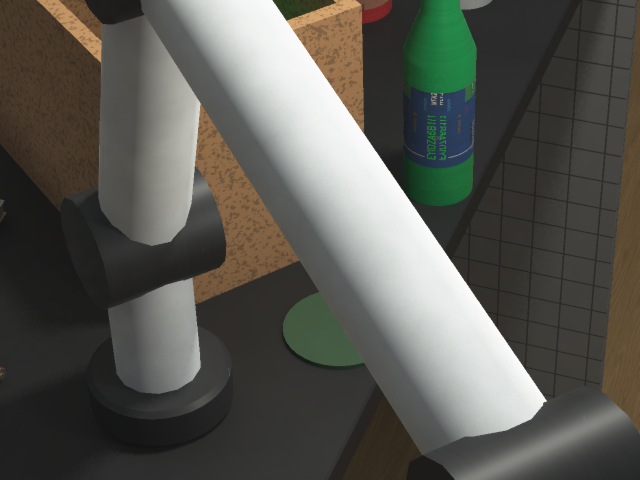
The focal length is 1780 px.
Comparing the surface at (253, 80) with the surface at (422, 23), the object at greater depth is the surface at (422, 23).
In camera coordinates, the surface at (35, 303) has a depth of 1.43 metres.
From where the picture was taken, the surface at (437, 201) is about 1.51 metres away.
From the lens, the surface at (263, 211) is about 1.41 metres away.
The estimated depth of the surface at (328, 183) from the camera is 0.88 metres.
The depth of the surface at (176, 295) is 1.24 metres.
